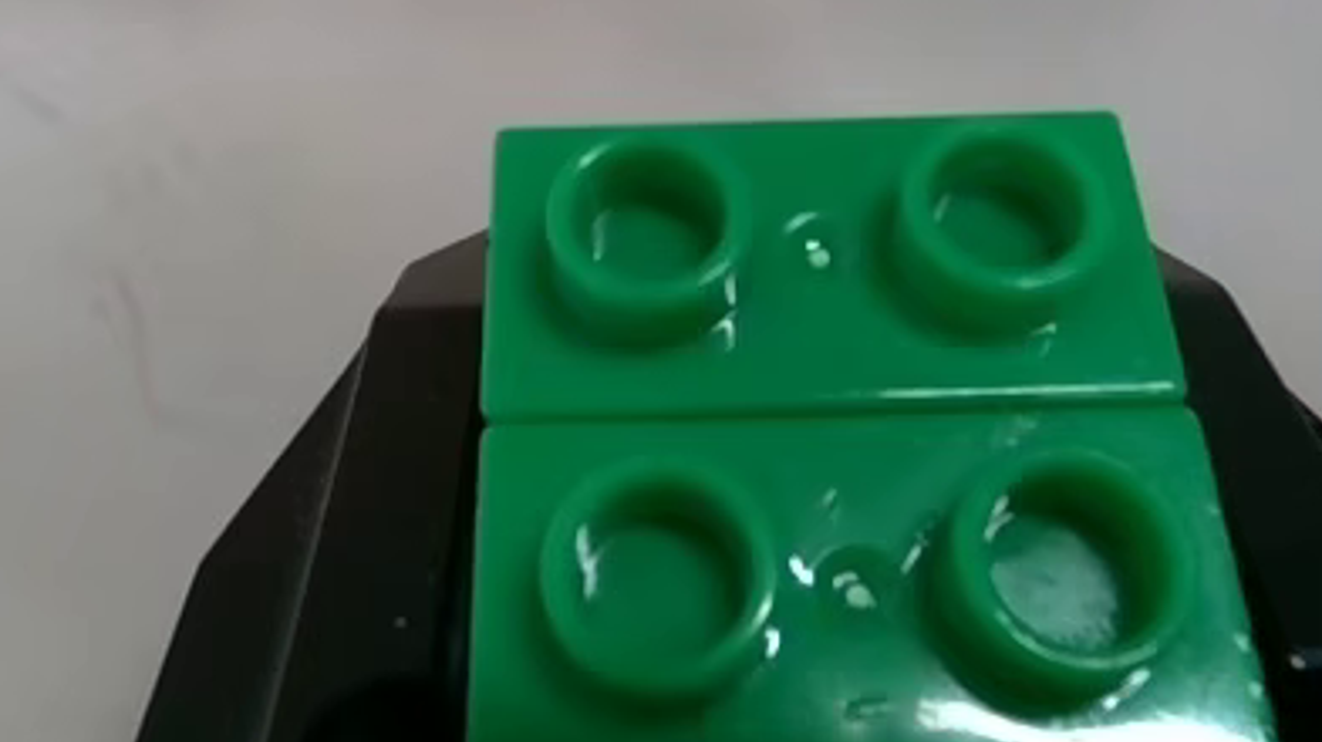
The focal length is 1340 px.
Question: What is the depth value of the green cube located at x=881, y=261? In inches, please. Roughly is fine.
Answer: 3 inches.

